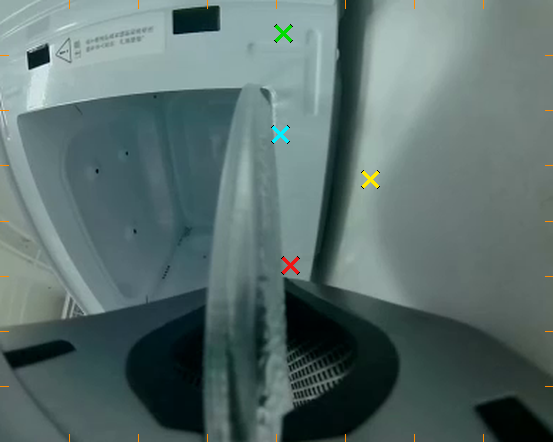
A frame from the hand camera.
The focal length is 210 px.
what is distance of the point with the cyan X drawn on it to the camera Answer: 9.7cm
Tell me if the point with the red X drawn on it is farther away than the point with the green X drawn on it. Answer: yes
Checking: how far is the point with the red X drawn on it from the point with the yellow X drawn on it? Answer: 7.8cm
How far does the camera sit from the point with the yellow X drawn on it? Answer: 10.5cm
